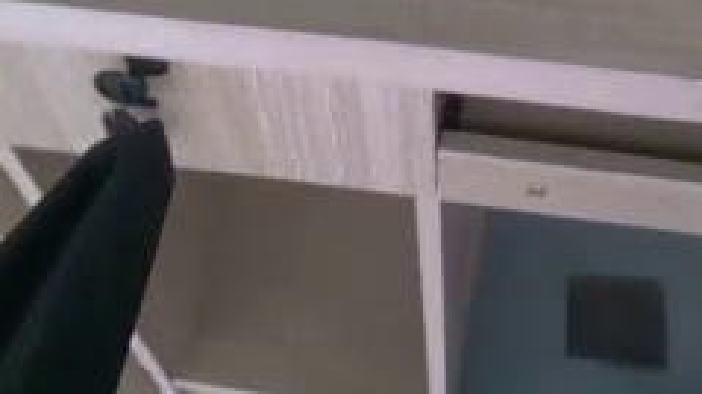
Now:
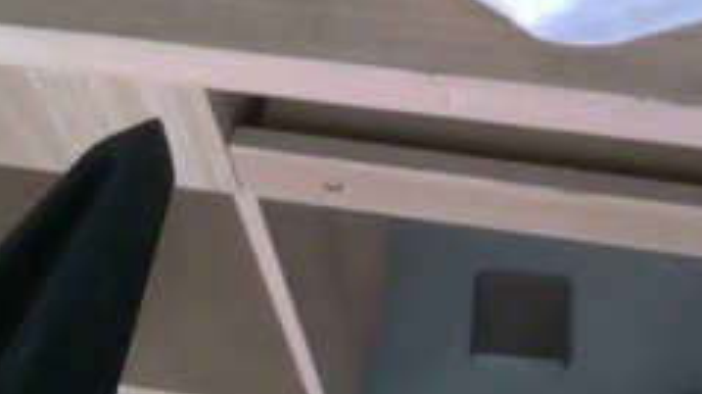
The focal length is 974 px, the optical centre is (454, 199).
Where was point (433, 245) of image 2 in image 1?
[524, 249]
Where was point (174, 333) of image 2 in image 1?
[288, 338]
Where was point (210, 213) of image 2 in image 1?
[311, 216]
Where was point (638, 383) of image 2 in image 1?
out of view
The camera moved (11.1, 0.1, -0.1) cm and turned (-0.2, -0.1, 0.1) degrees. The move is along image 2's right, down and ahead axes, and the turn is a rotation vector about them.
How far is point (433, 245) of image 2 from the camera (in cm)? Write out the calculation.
Match in image 1: (524, 249)
Lens distortion: small
Corrected for the turn = (524, 249) rotated by (0.2, 0.1, -0.1) degrees = (526, 245)
Parallax in x = 526 - 433 = 93 px
Pixels from centre = 526 - 454 = 72 px
Depth = (focal length * move right - pixels from centre * move ahead) / parallax = (974 * 11.1 - 72 * (-0.1)) / 93 = (10811.4 - (-7.2)) / 93 = 10818.6 / 93 = 116.3 cm
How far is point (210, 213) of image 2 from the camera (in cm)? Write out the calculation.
Match in image 1: (311, 216)
Lens distortion: small
Corrected for the turn = (311, 216) rotated by (0.2, 0.1, -0.1) degrees = (313, 213)
Parallax in x = 313 - 210 = 103 px
Pixels from centre = 313 - 454 = -141 px
Depth = (focal length * move right - pixels from centre * move ahead) / parallax = (974 * 11.1 - (-141) * (-0.1)) / 103 = (10811.4 - 14.1) / 103 = 10797.3 / 103 = 104.8 cm
